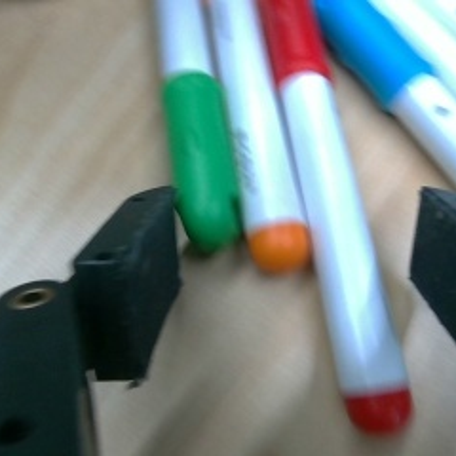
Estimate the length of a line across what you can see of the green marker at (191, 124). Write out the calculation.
Physical span ≈ 1.6 cm
Endpoints: (168, 128), (227, 120)
Span in the image = √((227 - 168)² + (128 - 120)²) = 60 px
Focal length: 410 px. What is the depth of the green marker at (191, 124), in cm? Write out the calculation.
Distance = focal length · physical span / span in the image = 410 · 1.6 / 60 = 10.9 cm
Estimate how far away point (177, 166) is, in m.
0.109
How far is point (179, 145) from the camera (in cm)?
11.0
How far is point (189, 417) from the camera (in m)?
0.093
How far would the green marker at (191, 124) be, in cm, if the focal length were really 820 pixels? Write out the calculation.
Distance = focal length · physical span / span in the image = 820 · 1.6 / 60 = 21.9 cm
